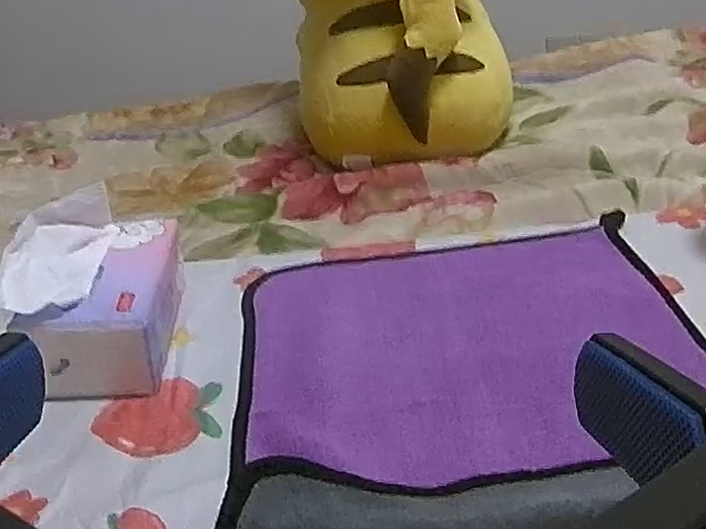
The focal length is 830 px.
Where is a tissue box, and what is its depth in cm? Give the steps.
Position in the image: (100, 345)
Opposite edges: (95, 280), (155, 389)
Size in the image = sqrt((155 - 95)**2 + (389 - 280)**2) = 124 px
Physical size ~ 7.7 cm
Depth = focal length * physical size / size in the image = 830 * 7.7 / 124 = 51.5 cm
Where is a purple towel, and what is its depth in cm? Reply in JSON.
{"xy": [409, 370], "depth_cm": 48.7}
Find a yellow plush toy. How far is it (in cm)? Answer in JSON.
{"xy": [403, 56], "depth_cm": 80.9}
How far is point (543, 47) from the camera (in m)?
1.919
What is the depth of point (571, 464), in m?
0.382
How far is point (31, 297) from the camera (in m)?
0.483
